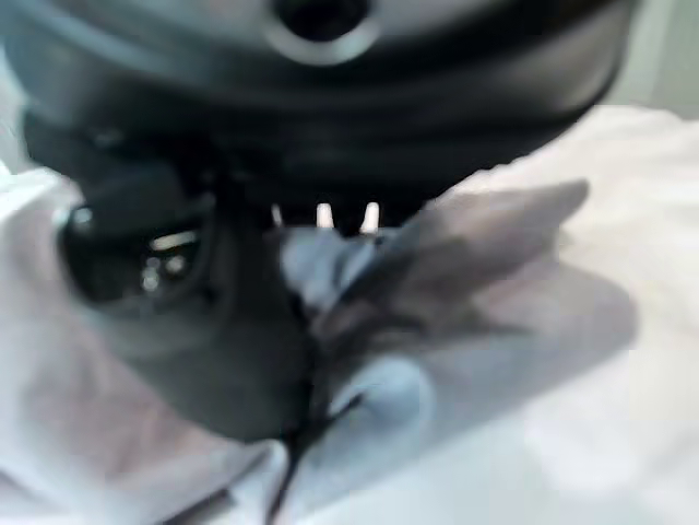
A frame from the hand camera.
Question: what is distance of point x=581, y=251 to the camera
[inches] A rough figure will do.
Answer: It's about 7in away.

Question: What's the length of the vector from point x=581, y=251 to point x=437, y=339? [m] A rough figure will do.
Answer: That's roughly 0.11m.

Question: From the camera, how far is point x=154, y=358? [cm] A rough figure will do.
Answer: The camera is 7cm from point x=154, y=358.

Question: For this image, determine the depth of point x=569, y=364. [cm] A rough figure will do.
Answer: About 13cm from the camera.

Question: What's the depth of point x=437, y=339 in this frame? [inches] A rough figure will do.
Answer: Around 5in.

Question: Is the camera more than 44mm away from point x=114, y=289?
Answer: yes

